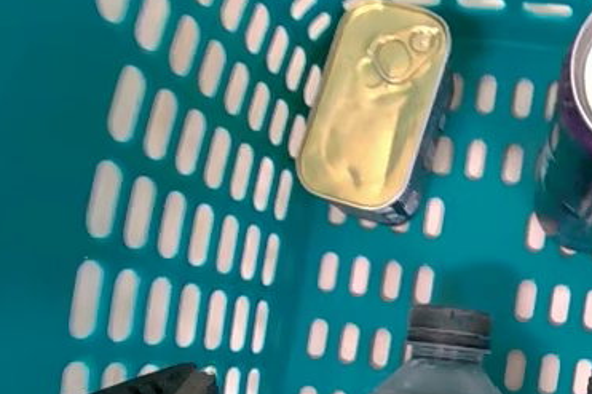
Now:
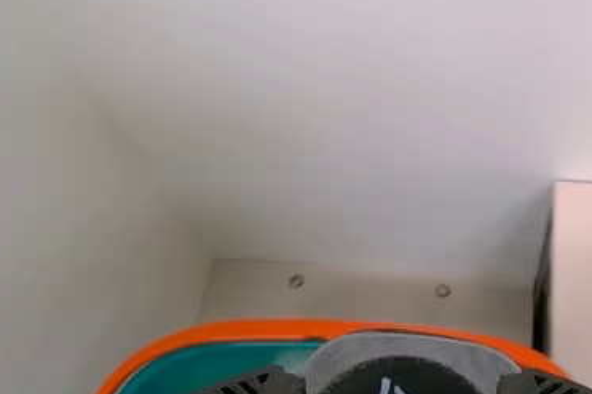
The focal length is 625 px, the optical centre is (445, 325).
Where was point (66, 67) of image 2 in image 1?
out of view
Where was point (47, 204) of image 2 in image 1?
out of view
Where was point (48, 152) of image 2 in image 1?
out of view
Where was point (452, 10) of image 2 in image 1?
out of view
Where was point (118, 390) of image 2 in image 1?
out of view
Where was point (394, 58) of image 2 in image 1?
out of view
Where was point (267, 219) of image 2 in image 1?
out of view
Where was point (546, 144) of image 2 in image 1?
out of view
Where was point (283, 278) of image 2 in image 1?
out of view
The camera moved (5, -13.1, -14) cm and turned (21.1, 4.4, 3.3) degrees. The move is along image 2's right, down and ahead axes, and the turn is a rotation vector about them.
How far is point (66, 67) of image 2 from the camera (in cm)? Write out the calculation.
Match in image 1: out of view, so can't triangulate
Estimated depth ≈ 38.1 cm
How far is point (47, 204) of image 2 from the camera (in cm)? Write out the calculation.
Match in image 1: out of view, so can't triangulate
Estimated depth ≈ 38.7 cm
